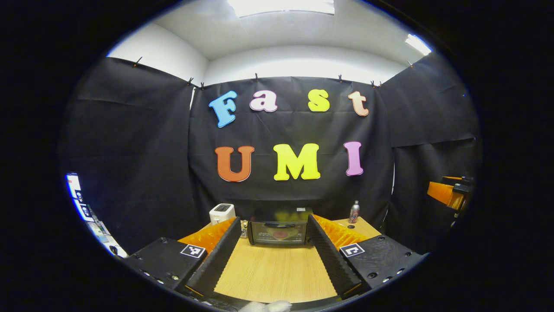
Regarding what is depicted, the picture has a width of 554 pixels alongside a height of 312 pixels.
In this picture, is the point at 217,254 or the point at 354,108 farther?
the point at 354,108

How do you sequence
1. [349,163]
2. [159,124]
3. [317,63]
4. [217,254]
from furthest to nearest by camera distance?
[317,63], [349,163], [159,124], [217,254]

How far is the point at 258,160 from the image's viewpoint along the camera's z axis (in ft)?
3.204

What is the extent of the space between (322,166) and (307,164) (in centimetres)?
10.6

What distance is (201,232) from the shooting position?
3.72 inches

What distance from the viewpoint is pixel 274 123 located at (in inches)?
40.02

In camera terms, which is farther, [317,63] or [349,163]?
[317,63]

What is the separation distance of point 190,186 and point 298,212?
31.34 inches

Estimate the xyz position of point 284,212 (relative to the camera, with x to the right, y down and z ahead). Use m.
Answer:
(0.045, 0.311, 0.657)

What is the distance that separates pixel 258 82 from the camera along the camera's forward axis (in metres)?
1.043

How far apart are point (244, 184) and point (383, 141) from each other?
1.187 metres

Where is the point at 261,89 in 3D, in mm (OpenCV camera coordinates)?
(-119, -659, 1038)

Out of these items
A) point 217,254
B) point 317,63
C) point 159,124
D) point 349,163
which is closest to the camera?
point 217,254

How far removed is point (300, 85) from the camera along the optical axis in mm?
1016

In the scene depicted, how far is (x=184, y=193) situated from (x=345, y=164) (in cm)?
121.1

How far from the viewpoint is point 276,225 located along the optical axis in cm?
53.4

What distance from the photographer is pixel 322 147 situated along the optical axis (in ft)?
3.206

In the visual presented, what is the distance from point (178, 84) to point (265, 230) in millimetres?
1356

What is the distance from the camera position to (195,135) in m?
0.940

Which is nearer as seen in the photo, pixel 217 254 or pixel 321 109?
pixel 217 254

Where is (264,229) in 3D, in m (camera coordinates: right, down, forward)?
(-0.052, 0.363, 0.548)

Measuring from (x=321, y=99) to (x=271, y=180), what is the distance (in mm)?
828

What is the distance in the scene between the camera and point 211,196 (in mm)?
933
